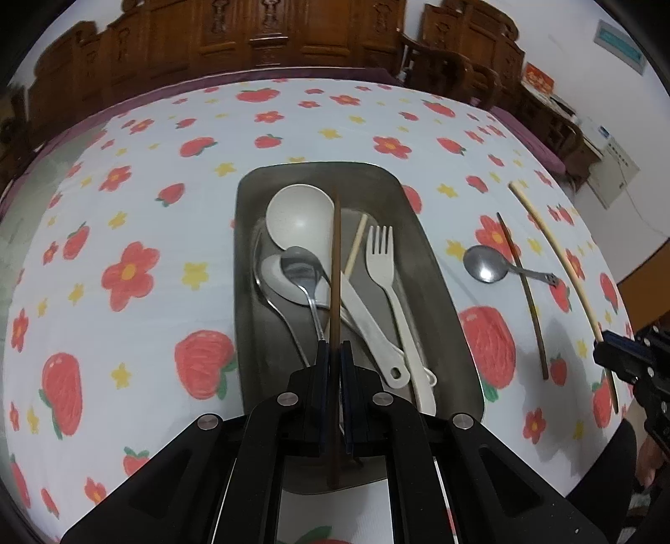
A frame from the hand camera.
What's the as-the-crow-flies distance from the metal tray @ (440, 285) to the spot at (279, 87)? (in centimeters)
48.9 centimetres

What's the as-the-crow-flies distance from the spot at (152, 309) to the spot at (313, 64)? (in centimeters)
116.3 centimetres

What's the as-the-crow-flies distance from the spot at (484, 385) to the spot at (514, 111)? (in centimeters)
167.1 centimetres

What's the as-the-crow-flies distance from the spot at (262, 301) to the spot at (115, 299)? (in centimeters)
14.1 centimetres

The spot at (279, 87) and the metal tray @ (440, 285): which of them is farther from the lens?
The spot at (279, 87)

